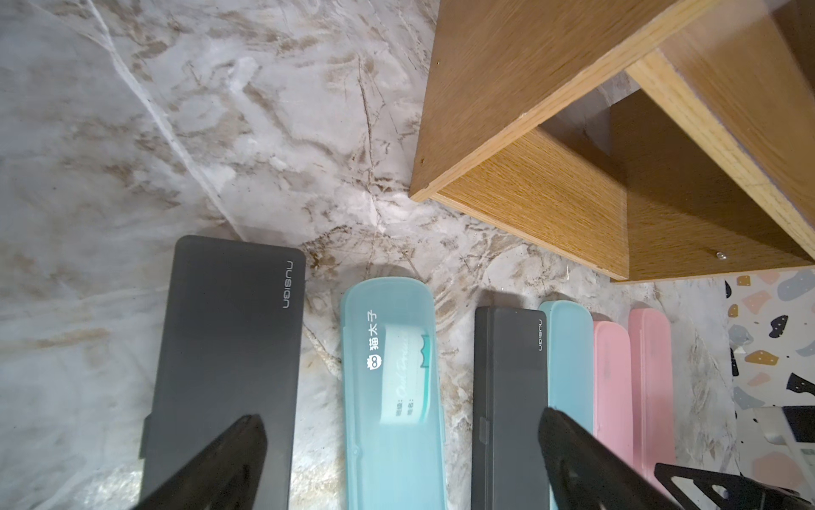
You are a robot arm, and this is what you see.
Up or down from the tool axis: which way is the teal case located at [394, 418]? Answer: You'd move down.
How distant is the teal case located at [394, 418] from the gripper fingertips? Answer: That's about 4.7 in.
